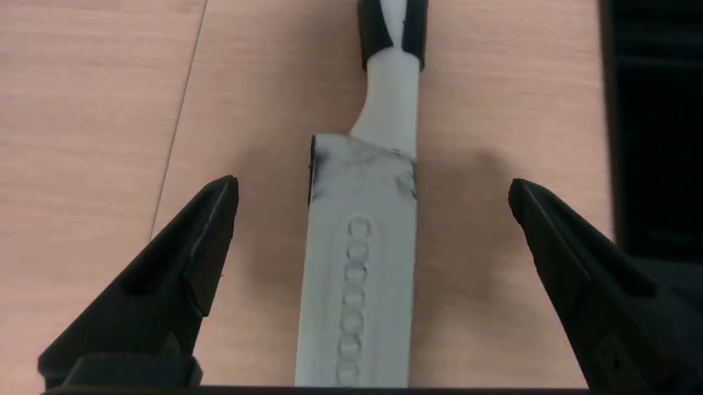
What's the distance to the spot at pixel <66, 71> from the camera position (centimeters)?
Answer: 19.5
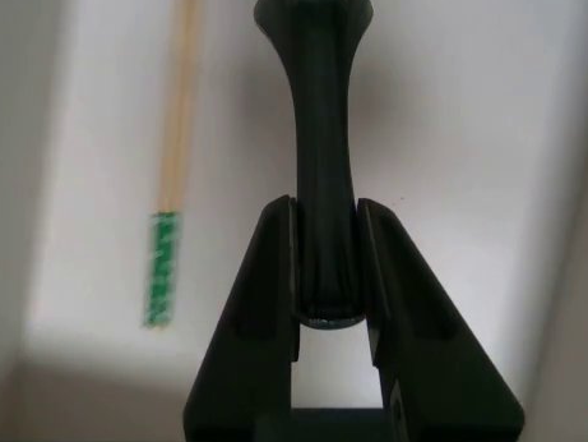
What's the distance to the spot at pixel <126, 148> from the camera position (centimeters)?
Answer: 27.6
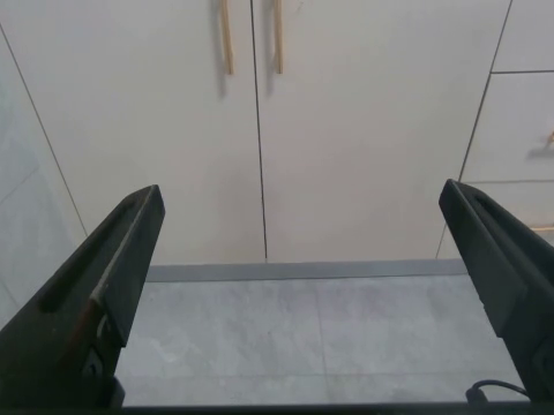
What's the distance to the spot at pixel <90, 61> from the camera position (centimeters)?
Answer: 63.2
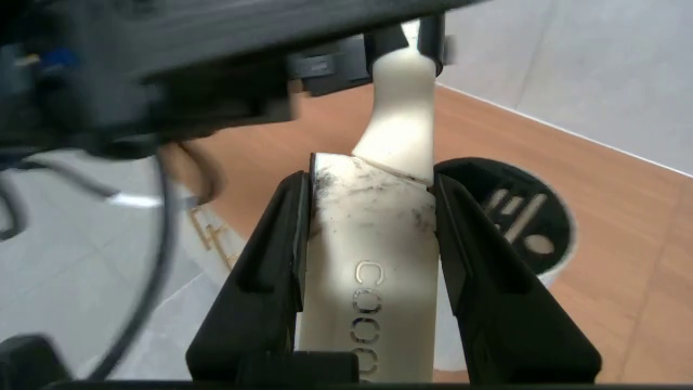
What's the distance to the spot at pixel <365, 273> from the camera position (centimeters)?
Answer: 12.3
